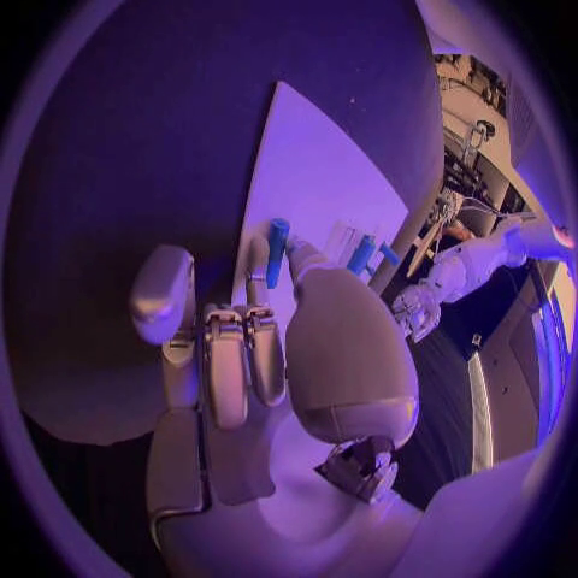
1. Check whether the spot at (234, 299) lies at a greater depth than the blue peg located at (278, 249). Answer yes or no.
yes
